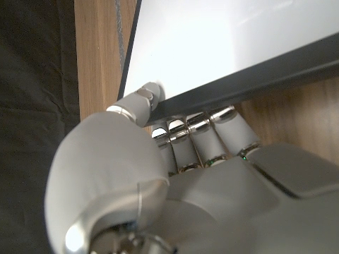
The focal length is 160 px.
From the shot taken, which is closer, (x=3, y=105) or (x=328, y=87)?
(x=328, y=87)

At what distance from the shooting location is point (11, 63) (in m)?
0.372

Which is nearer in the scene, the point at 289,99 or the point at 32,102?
the point at 289,99

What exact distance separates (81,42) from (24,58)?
0.527 ft

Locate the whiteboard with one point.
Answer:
(232,35)

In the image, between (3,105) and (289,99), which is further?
(3,105)

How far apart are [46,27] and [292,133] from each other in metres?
0.635

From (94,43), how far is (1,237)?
49.5 cm

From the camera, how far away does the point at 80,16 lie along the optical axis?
18.87 inches

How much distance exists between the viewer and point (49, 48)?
1.462ft

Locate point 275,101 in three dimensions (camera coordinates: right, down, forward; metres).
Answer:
(0.100, -0.022, 0.163)

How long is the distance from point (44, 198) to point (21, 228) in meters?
0.073

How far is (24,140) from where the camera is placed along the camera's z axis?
1.220ft

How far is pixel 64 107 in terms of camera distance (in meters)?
0.456

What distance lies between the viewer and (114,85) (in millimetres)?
351

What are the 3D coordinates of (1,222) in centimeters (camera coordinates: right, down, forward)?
(-39.4, 20.7, 32.2)

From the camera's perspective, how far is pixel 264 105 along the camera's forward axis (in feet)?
0.554

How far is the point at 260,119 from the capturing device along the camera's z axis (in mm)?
171
